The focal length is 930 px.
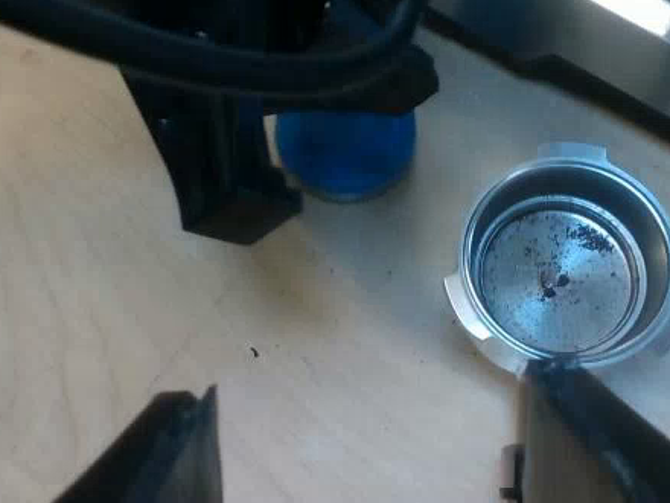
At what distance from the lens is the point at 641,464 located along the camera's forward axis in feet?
0.299

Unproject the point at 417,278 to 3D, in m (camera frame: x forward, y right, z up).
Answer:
(0.317, 0.028, -0.009)

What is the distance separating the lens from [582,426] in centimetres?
10.1

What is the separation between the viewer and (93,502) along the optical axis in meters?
0.090

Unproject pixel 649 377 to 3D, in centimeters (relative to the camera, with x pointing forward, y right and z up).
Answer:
(30.0, 10.1, -4.0)

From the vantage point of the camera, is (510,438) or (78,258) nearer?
(510,438)

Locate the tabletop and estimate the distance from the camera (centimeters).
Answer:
(38,247), 32.8 centimeters

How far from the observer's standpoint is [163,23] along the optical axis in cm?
21.8

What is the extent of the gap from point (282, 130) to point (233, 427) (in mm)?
102

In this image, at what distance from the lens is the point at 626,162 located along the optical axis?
0.333m

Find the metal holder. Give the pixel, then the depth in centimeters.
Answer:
(564, 270), 26.8 centimeters

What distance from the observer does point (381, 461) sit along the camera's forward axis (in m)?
0.292

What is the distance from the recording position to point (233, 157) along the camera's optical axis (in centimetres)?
19.9

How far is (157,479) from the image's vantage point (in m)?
0.097

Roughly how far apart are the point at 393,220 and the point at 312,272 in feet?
0.113

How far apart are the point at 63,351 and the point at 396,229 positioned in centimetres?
11.9

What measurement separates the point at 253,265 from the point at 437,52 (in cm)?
11.1

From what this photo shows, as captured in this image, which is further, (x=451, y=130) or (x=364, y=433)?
(x=451, y=130)
